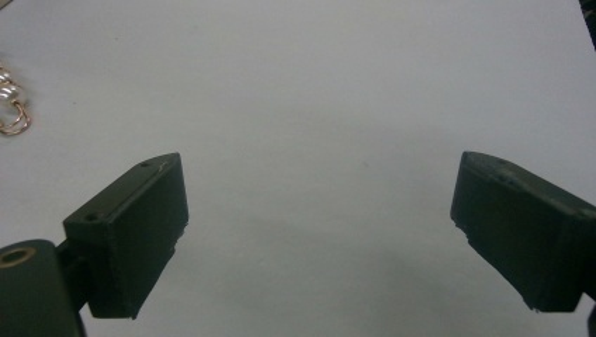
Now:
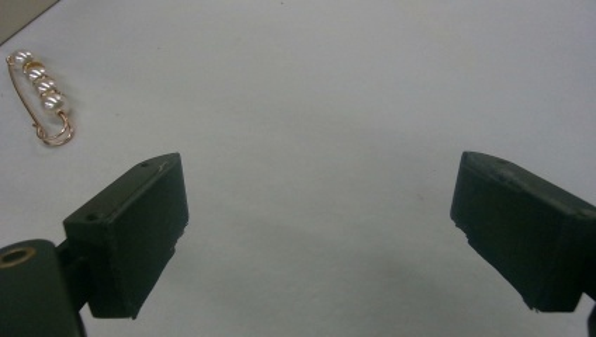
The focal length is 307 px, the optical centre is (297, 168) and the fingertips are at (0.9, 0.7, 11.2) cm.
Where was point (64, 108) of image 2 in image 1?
[19, 98]
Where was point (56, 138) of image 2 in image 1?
[12, 127]
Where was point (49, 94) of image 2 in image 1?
[4, 85]
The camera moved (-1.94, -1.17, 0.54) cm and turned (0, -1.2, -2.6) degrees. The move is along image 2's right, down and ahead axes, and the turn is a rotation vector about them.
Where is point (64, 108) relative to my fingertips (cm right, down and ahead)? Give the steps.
In image 1: (19, 98)
Lens distortion: small
Without the rotation = (19, 98) rotated by (0, 1.2, 2.6) degrees = (34, 87)
Parallax in x = 34 - 64 = -30 px
Pixels from centre = 34 - 297 = -263 px
Depth = (focal length * move right - pixels from centre * move ahead) / parallax = (307 * (-1.94) - (-263) * 0.54) / (-30) = (-595.58 - (-142.02)) / (-30) = -453.56 / (-30) = 15.1 cm
Right of the camera = (x - centre x) * depth / focal length = (64 - 297) * 15.1 / 307 = -11.5 cm
Down from the camera = (y - centre y) * depth / focal length = (108 - 168) * 15.1 / 307 = -3.0 cm
From the fingertips = (right, down, depth) - fingertips = (-11.5, -3.0, 15.1) - (0.9, 0.7, 11.2) = (-12.4, -3.7, 3.9) cm
Is that point where the fingertips would close? no
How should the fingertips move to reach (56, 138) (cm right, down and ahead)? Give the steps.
In image 1: (12, 127)
Lens distortion: small
Without the rotation = (12, 127) rotated by (0, 1.2, 2.6) degrees = (26, 115)
Parallax in x = 26 - 56 = -30 px
Pixels from centre = 26 - 297 = -271 px
Depth = (focal length * move right - pixels from centre * move ahead) / parallax = (307 * (-1.94) - (-271) * 0.54) / (-30) = (-595.58 - (-146.34)) / (-30) = -449.24 / (-30) = 15.0 cm
Right of the camera = (x - centre x) * depth / focal length = (56 - 297) * 15.0 / 307 = -11.8 cm
Down from the camera = (y - centre y) * depth / focal length = (138 - 168) * 15.0 / 307 = -1.5 cm
From the fingertips = (right, down, depth) - fingertips = (-11.8, -1.5, 15.0) - (0.9, 0.7, 11.2) = (-12.7, -2.2, 3.8) cm
Is that point where the fingertips would close? no
